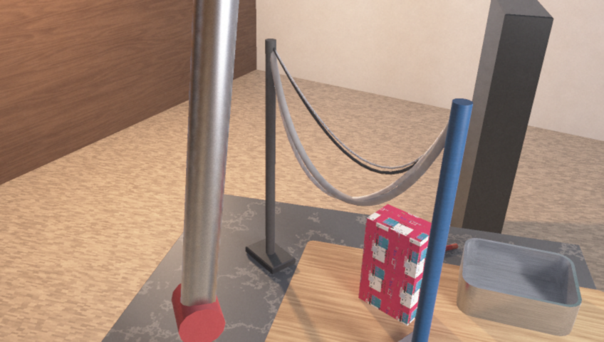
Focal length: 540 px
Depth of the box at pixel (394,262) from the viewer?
876 millimetres
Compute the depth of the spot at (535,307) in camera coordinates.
884 millimetres
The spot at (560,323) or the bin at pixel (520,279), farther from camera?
the bin at pixel (520,279)
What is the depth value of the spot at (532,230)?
2591 millimetres
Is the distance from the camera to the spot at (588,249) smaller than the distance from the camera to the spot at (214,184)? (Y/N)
N
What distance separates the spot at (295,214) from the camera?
1204 millimetres
